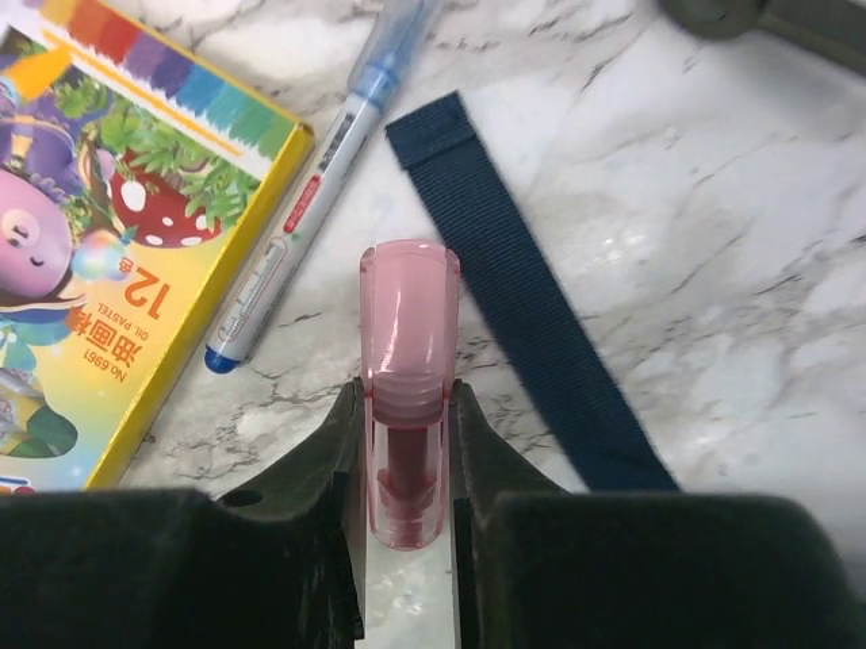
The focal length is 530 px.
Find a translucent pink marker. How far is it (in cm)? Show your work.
Location: (406, 326)
Edges: (409, 239), (409, 550)
Span in pixels = 550 - 239 = 311 px
Physical span ≈ 8.7 cm
Distance from the camera = focal length × physical span / span in pixels = 530 × 8.7 / 311 = 14.8 cm
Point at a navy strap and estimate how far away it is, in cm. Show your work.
Location: (528, 296)
Edges: (490, 331), (562, 290)
Span in pixels = √((562 - 490)² + (331 - 290)²) = 83 px
Physical span ≈ 2.5 cm
Distance from the camera = focal length × physical span / span in pixels = 530 × 2.5 / 83 = 16.0 cm
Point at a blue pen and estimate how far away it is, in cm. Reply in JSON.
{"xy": [318, 177], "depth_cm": 15.6}
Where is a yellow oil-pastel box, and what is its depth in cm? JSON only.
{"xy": [108, 204], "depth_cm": 15.0}
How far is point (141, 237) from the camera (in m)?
0.150
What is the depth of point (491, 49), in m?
0.160
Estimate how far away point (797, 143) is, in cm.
15.6
